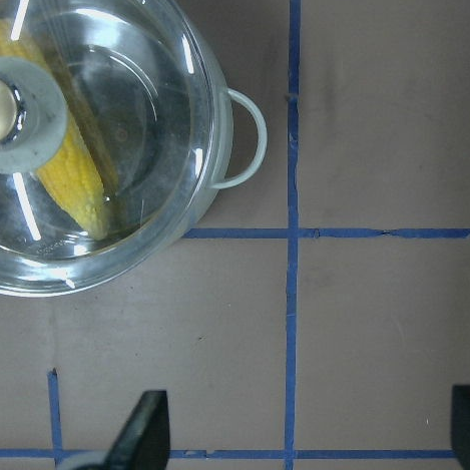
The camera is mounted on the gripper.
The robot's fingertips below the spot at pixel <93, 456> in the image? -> no
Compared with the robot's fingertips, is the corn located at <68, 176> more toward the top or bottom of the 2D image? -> top
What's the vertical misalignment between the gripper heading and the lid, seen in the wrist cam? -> 14.9 centimetres up
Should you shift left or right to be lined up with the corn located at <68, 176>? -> left
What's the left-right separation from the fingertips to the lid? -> 17.7 centimetres to the left
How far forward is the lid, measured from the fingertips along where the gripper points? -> about 26.1 centimetres
